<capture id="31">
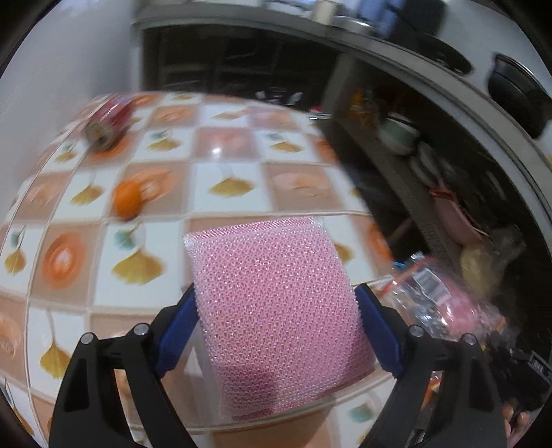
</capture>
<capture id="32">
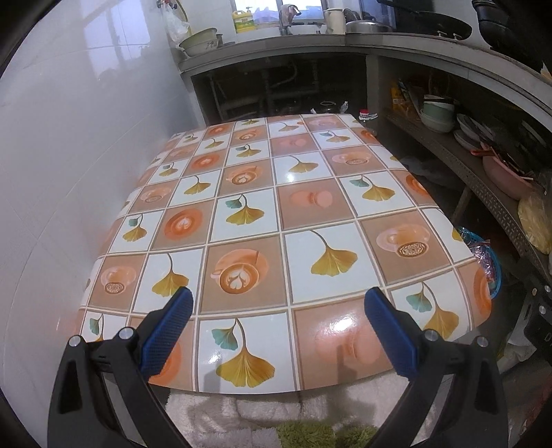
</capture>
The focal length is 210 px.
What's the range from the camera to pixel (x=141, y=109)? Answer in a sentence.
From the viewpoint of this photo, pixel (x=141, y=109) is 498 millimeters away.
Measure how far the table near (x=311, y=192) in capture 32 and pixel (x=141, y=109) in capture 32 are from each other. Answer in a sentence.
Taking depth into account, the table near (x=311, y=192) in capture 32 and pixel (x=141, y=109) in capture 32 are 623 millimeters apart.
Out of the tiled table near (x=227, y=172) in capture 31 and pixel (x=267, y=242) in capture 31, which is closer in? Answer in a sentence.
Between pixel (x=267, y=242) in capture 31 and the tiled table near (x=227, y=172) in capture 31, the nearer to the camera turns out to be pixel (x=267, y=242) in capture 31.
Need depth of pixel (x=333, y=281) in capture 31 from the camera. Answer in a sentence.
The range from the camera to pixel (x=333, y=281) in capture 31 is 108 millimeters.
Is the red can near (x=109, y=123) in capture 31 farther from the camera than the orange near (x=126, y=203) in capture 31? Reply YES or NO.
YES.
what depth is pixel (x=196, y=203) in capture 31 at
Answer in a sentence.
Seen from the camera, pixel (x=196, y=203) in capture 31 lies at a depth of 216 millimeters.
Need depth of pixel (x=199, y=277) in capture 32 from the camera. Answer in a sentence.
Pixel (x=199, y=277) in capture 32 lies at roughly 231 millimeters from the camera.
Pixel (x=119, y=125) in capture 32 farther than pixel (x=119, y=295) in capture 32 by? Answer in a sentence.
From the viewpoint, pixel (x=119, y=125) in capture 32 is farther than pixel (x=119, y=295) in capture 32 by approximately 176 millimeters.
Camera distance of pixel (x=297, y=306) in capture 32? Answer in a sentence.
In camera coordinates, pixel (x=297, y=306) in capture 32 has a depth of 190 millimeters.
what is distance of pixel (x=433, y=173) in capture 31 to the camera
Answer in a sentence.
By my estimate, pixel (x=433, y=173) in capture 31 is 589 millimeters from the camera.
